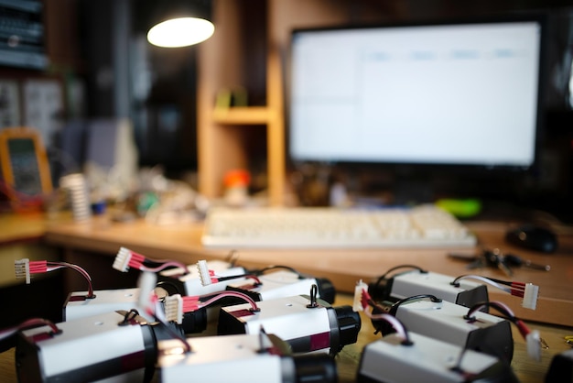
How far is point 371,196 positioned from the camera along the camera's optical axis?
1.49m

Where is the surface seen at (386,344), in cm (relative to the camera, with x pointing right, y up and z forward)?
(9, -14, 48)

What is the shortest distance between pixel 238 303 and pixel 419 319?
202 mm

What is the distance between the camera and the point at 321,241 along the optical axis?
997mm

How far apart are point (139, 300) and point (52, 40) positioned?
1.67m

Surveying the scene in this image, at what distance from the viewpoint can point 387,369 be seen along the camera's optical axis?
1.51 feet

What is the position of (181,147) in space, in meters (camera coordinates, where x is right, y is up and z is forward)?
(-0.38, 0.16, 1.87)

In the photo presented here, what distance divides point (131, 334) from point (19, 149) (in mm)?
1179

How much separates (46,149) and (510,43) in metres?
1.40

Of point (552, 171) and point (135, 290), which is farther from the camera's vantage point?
point (552, 171)

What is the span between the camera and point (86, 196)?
52.1 inches

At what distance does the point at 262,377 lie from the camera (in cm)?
44

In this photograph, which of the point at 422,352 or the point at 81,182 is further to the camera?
the point at 81,182

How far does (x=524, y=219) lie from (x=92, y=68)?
5.25 feet

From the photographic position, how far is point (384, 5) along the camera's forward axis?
5.49 ft

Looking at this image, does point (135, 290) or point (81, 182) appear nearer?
point (135, 290)

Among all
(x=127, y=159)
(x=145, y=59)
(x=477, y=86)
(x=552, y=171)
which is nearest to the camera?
(x=477, y=86)

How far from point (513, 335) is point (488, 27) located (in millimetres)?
821

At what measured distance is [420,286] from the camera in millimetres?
644

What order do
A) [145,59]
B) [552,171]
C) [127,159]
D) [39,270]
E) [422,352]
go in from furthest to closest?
[145,59] → [127,159] → [552,171] → [39,270] → [422,352]

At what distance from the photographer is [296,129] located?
135cm

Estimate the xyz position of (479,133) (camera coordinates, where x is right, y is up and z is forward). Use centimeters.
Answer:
(45, 14, 120)

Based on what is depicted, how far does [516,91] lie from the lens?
1.17 meters
